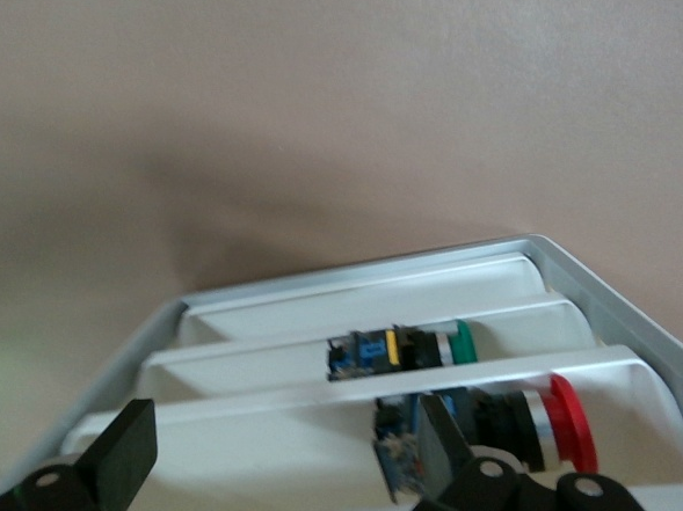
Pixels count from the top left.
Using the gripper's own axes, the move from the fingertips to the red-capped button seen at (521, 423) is 84 mm to the right, 4 mm down and 5 mm back.
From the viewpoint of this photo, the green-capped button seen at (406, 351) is 227 mm away.
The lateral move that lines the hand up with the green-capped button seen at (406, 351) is 56 mm to the right.
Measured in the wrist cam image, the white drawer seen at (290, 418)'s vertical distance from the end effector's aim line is 17 mm down.
